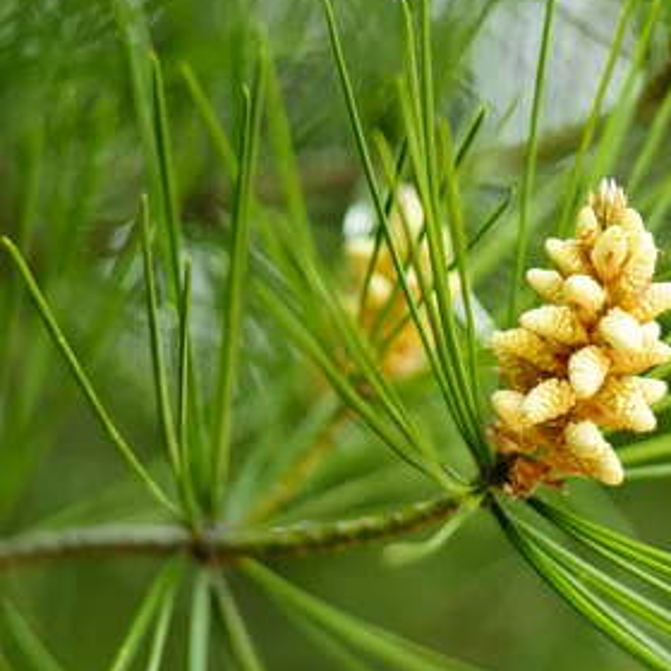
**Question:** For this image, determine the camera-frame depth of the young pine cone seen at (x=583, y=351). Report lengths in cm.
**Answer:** Around 24.2 centimeters.

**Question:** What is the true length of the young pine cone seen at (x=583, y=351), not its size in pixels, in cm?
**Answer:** Best guess, 3.5 centimeters.

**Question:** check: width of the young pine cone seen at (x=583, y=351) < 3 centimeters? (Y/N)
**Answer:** Y.

